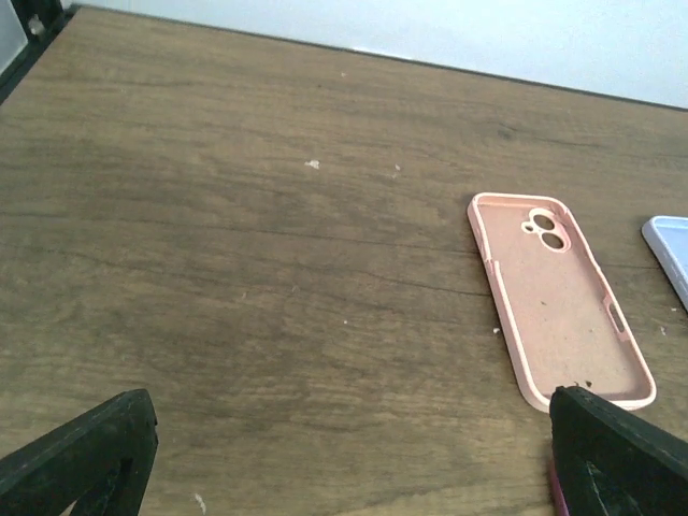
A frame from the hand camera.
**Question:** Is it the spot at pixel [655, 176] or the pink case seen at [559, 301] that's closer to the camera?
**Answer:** the pink case seen at [559, 301]

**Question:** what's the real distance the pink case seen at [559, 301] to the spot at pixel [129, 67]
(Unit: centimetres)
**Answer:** ~36.3 cm

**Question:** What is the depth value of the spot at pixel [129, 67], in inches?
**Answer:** ~13.1 in

